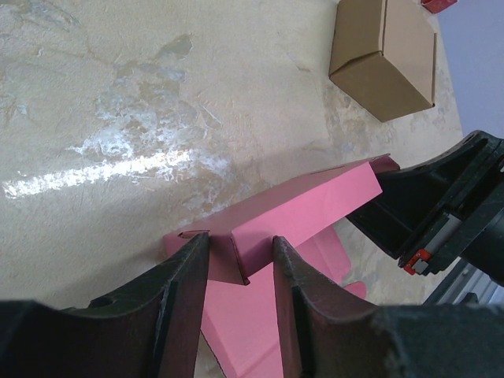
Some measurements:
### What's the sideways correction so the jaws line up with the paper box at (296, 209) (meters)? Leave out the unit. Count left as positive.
-0.029

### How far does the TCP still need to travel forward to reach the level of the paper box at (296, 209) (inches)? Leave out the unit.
0.8

